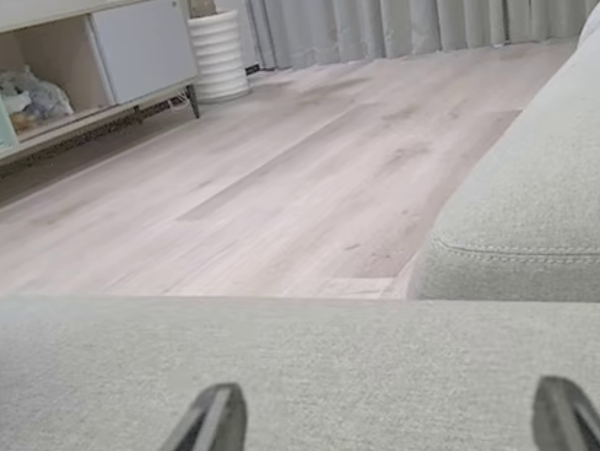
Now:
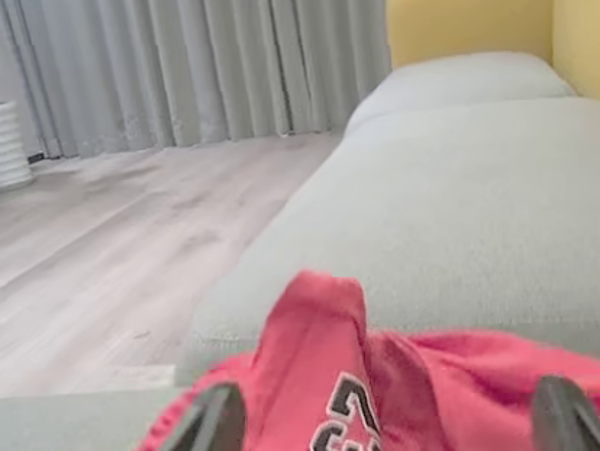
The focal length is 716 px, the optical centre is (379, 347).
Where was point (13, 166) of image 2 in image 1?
[232, 75]
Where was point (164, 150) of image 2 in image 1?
[374, 61]
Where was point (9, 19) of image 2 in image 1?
out of view
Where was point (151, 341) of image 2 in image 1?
[360, 253]
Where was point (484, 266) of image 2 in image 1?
out of view
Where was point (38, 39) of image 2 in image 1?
out of view
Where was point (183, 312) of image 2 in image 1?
[393, 226]
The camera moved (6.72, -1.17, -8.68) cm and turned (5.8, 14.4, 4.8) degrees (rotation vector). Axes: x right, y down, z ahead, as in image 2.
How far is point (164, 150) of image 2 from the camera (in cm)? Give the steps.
In image 1: (374, 61)
Lens distortion: small
Without the rotation = (374, 61) rotated by (-5.8, -14.4, -4.8) degrees = (172, 142)
Disparity in x = 172 − 164 = 8 px, too small to triangulate
Estimated depth ≈ 364.0 cm
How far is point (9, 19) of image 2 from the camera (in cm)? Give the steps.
In image 1: out of view, so can't triangulate
Estimated depth ≈ 356.1 cm
